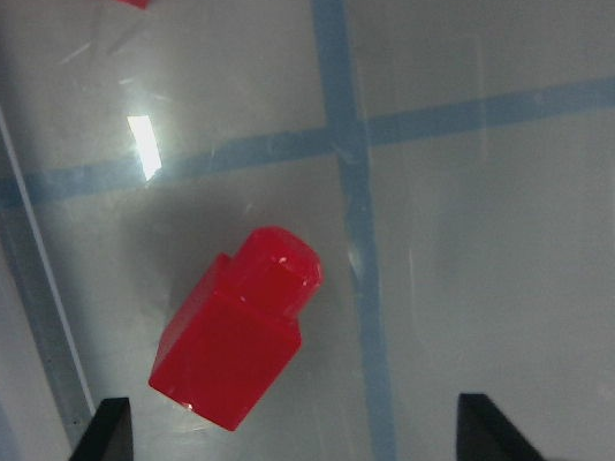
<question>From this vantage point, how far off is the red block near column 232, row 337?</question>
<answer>The distance from the camera to the red block near column 232, row 337 is 156 mm.</answer>
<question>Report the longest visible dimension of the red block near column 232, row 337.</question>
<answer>Judging from the image, the red block near column 232, row 337 is about 60 mm long.</answer>
